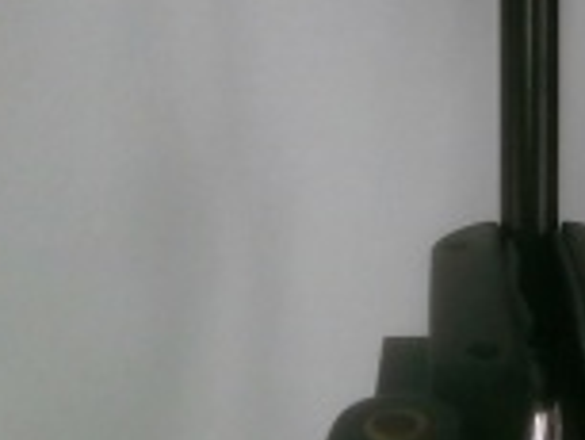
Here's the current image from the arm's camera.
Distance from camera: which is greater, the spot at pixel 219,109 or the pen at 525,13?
spot at pixel 219,109
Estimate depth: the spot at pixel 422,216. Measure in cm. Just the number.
18.1
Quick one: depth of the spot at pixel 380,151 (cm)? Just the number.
18.5
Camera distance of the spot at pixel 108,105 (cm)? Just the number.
18.9
